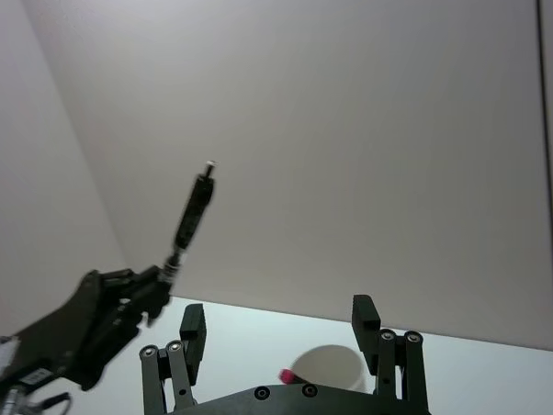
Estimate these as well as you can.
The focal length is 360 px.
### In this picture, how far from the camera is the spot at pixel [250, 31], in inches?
The spot at pixel [250, 31] sits about 19.9 inches away.

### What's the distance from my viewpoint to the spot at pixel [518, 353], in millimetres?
I'd estimate 495 millimetres.

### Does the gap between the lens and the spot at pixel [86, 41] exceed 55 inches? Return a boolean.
false

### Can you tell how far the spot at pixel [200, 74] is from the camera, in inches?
Estimated at 22.5 inches.

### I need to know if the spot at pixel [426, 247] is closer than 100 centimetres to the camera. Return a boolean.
true

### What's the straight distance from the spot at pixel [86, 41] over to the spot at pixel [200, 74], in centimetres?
I get 25.0 centimetres.

